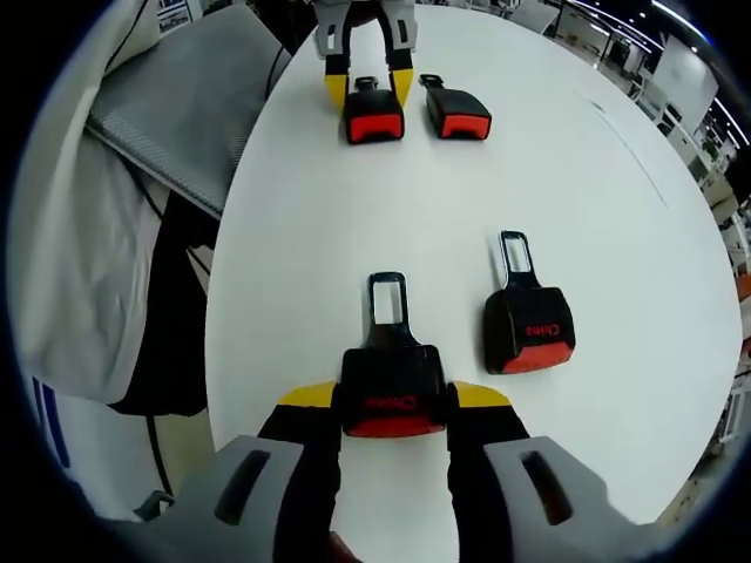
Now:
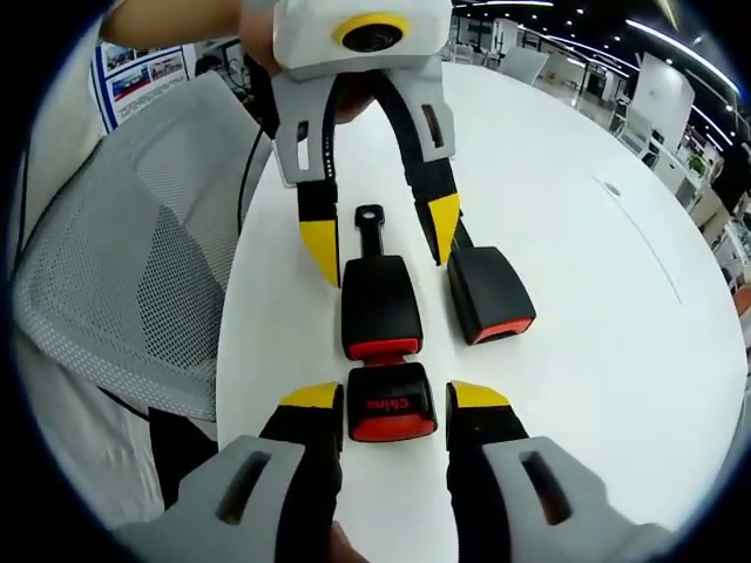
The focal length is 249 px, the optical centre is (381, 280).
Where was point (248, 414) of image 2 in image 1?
[256, 190]
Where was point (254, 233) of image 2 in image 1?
[279, 100]
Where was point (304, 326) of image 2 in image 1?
[314, 135]
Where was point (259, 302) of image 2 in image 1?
[281, 129]
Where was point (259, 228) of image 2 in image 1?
[284, 96]
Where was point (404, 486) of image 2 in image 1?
[382, 232]
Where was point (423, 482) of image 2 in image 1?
[399, 230]
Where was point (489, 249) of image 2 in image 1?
[460, 94]
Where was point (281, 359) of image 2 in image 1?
[292, 154]
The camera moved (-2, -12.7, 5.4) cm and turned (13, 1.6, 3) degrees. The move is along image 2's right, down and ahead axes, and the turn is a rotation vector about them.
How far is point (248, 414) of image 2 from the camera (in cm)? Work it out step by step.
In image 1: (256, 190)
Lens distortion: too large to triangulate
Depth by eye ≈ 14.4 cm
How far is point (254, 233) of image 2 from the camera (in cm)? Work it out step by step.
In image 1: (279, 100)
Lens distortion: too large to triangulate
Depth by eye ≈ 24.7 cm
